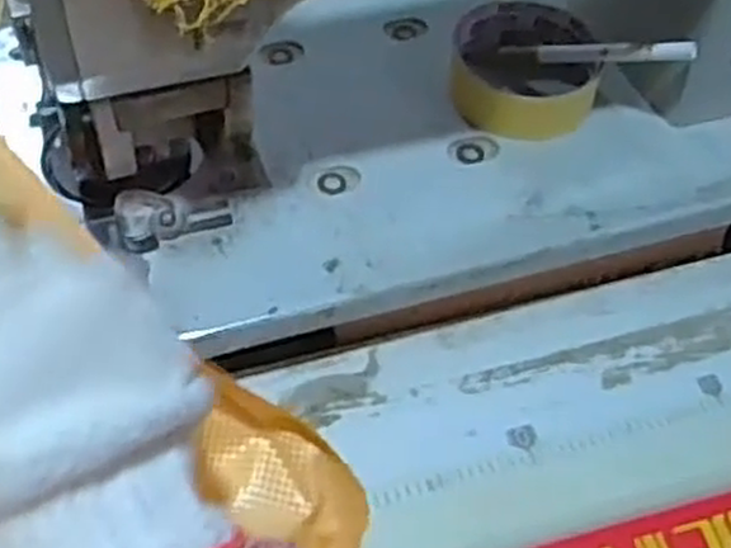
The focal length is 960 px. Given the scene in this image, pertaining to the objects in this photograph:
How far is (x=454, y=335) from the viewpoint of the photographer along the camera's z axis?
491 millimetres

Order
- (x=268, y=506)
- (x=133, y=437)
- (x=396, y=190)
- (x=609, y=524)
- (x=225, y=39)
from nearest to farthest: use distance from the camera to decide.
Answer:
1. (x=133, y=437)
2. (x=268, y=506)
3. (x=225, y=39)
4. (x=609, y=524)
5. (x=396, y=190)

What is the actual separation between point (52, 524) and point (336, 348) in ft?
0.874

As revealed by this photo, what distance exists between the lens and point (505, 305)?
49.6 cm

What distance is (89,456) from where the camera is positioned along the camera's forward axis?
22.1 cm

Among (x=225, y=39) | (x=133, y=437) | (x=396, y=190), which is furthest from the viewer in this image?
(x=396, y=190)

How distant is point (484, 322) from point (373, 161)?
0.327 feet

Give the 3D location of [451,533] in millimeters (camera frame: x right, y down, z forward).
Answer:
(37, 111, 432)

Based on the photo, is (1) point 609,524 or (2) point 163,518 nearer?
(2) point 163,518

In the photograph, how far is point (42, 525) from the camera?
220 millimetres

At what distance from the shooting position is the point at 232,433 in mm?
339

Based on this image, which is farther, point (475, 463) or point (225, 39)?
point (475, 463)

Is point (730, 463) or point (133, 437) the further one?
point (730, 463)

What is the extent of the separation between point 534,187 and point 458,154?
0.044 m

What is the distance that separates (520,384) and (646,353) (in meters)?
0.068

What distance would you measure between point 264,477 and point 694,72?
0.306 metres

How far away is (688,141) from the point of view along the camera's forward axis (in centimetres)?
51.2

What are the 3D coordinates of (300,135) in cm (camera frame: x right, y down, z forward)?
(-3.5, -7.3, 49.5)

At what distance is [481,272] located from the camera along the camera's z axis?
45.8 centimetres

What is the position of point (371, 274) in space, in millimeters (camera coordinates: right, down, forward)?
(2, -1, 445)

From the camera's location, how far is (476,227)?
0.464m

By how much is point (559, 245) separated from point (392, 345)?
96 mm

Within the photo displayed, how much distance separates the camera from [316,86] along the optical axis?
0.521m
